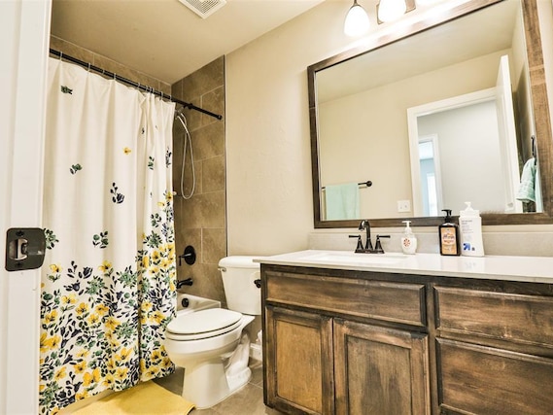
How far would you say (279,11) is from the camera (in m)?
1.91

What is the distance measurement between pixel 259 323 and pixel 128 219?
1132mm

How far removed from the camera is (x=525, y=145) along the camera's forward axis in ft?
4.17

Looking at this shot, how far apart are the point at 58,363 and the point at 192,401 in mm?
715

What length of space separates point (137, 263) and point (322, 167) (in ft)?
4.36

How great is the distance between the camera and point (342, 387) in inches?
44.8

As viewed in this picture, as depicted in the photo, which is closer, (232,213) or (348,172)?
(348,172)

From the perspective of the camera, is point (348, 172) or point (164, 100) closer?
point (348, 172)

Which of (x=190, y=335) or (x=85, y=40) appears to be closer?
(x=190, y=335)

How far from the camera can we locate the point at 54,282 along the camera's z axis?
1444mm

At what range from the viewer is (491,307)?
0.88m

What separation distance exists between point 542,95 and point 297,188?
1.25m

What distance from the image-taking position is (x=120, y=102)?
1814 millimetres

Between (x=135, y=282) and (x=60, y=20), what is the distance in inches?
72.2

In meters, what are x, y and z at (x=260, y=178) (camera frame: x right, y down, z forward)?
(-0.12, -0.21, 2.10)

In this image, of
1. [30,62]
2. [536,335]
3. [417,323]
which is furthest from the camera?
[417,323]

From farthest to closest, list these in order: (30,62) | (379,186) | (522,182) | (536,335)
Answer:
1. (379,186)
2. (522,182)
3. (536,335)
4. (30,62)

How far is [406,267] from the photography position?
1023 millimetres

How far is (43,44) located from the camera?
0.45 meters

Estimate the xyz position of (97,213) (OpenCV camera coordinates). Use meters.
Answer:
(-1.04, 0.03, 1.64)

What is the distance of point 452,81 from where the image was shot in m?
1.46

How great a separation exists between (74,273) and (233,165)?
1.27 m

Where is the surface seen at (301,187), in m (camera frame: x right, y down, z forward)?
(0.17, -0.14, 1.89)
